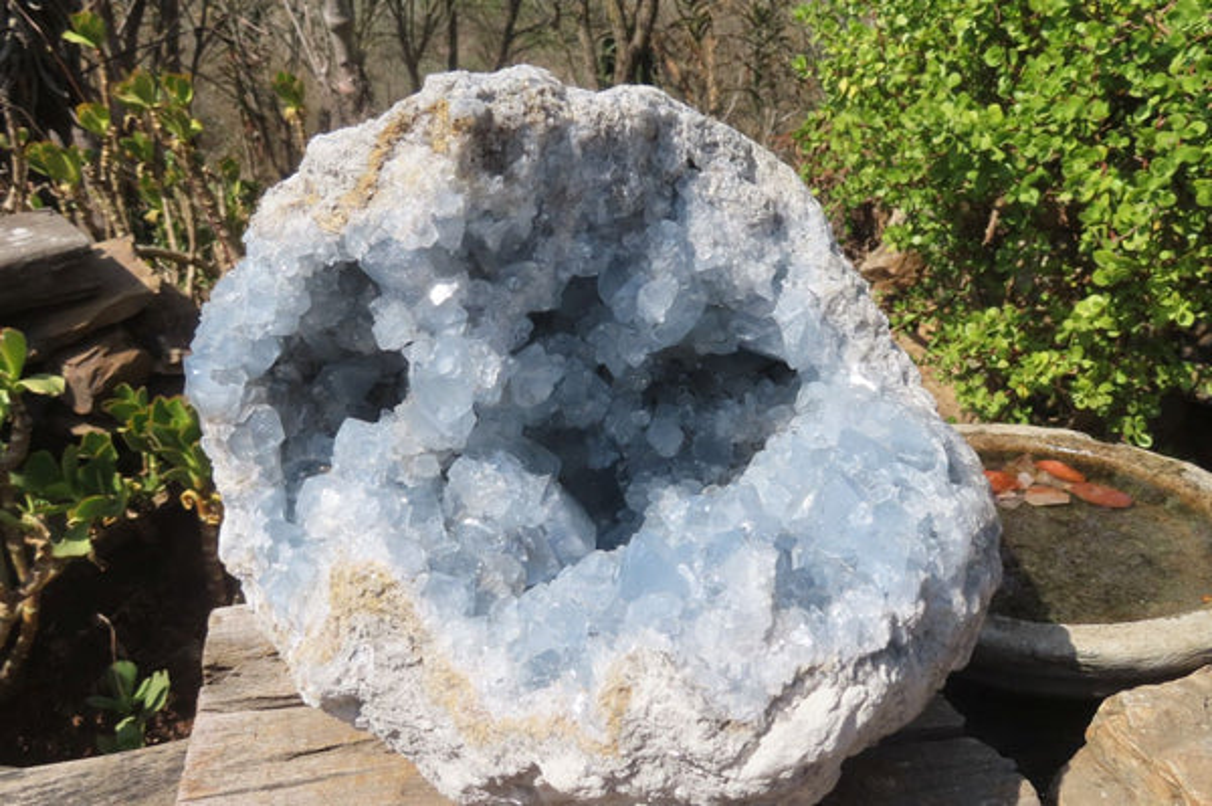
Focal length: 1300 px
What's the 3D distance the rock at (99, 368) to the surface at (835, 356)? No need to be exact.
=> roughly 104 cm
Checking: how far is the rock at (99, 368) from my camera right now? No need to be exact.
=> roughly 168 cm
distance the surface at (936, 499) and the surface at (455, 499)
No need to be exact.
=> roughly 37 cm
What's the range from the camera to the surface at (936, 499)? No need to be exact.
=> roughly 98 cm
